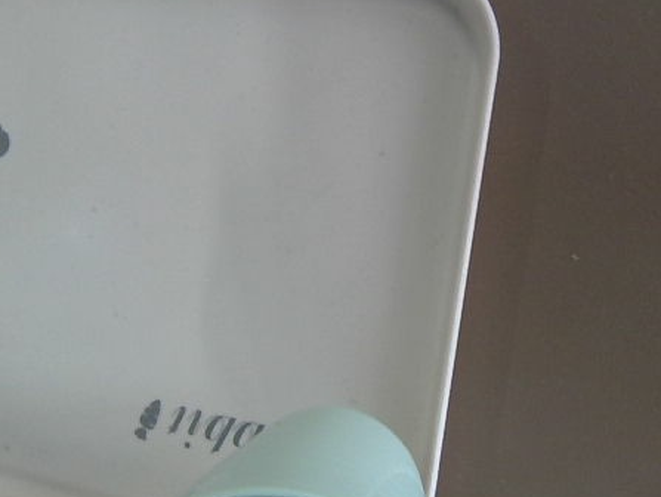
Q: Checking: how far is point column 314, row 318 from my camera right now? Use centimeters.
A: 24.4
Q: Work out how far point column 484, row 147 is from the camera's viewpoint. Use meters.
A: 0.223
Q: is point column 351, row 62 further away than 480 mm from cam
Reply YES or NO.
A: NO.
